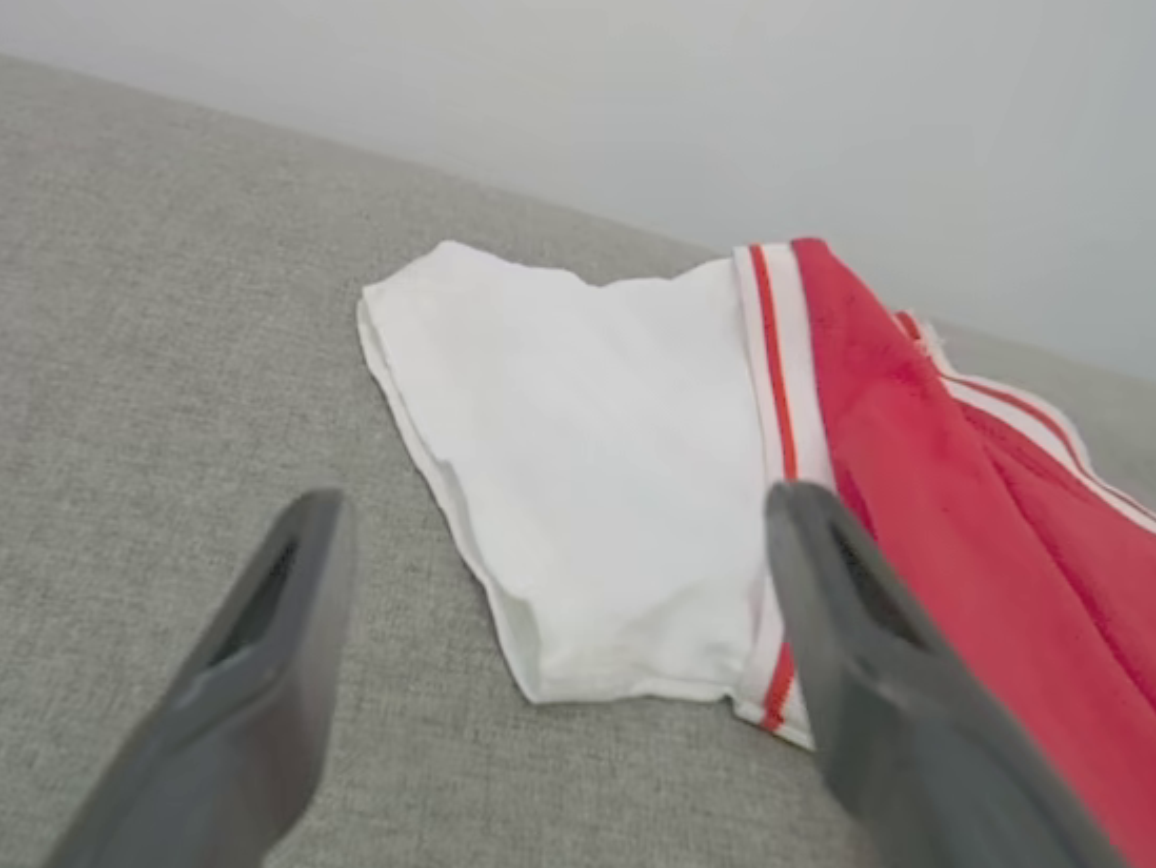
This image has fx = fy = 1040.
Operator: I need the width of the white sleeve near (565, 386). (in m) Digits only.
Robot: 0.085
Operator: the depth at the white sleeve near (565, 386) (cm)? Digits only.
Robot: 26.4
